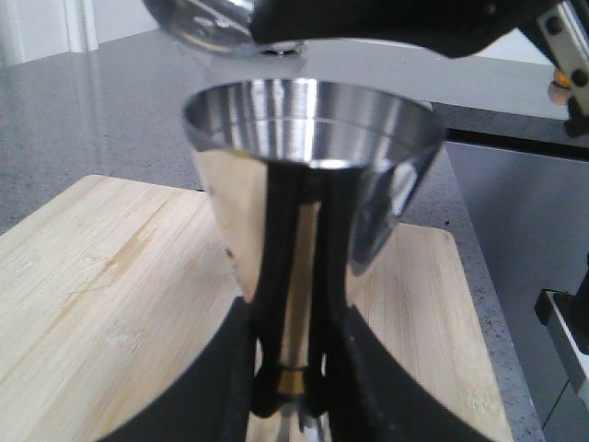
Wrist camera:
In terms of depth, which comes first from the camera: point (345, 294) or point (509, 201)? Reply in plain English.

Going with point (345, 294).

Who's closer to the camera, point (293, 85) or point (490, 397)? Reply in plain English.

point (293, 85)

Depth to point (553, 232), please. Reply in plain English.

The depth is 78.8 cm.

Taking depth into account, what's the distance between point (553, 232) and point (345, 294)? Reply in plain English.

82.2 cm or so.

